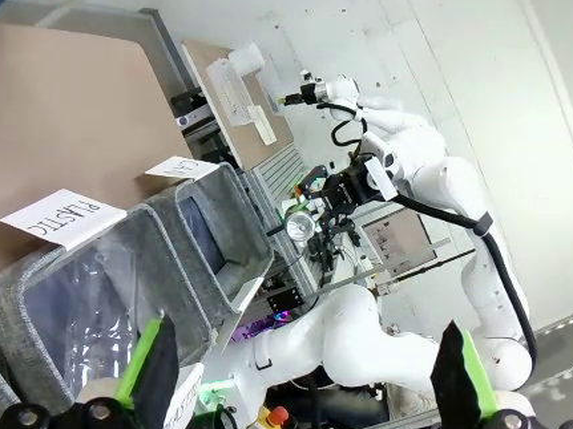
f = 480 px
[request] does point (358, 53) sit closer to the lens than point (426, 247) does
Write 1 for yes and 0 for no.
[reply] 0
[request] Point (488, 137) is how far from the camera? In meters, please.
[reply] 3.2 m.
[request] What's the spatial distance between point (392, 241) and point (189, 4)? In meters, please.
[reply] 2.4 m.
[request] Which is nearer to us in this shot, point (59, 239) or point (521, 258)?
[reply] Point (59, 239).
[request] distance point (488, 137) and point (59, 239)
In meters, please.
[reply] 3.3 m.
